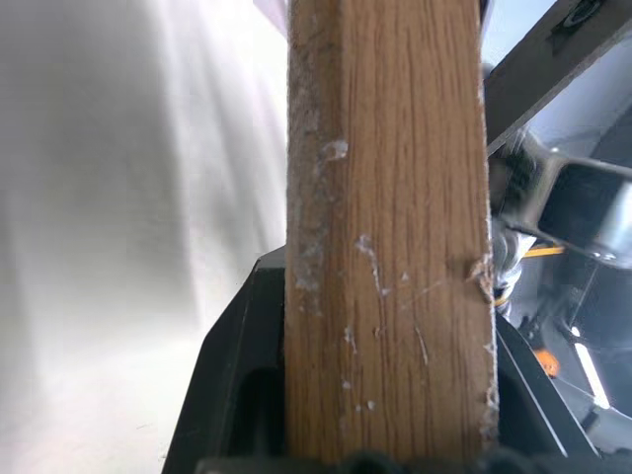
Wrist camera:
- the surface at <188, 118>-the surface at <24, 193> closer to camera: the surface at <24, 193>
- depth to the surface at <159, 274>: 0.18 meters
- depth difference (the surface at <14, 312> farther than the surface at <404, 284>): 0.06 meters
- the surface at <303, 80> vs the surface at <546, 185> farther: the surface at <546, 185>
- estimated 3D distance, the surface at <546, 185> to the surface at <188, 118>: 0.20 meters
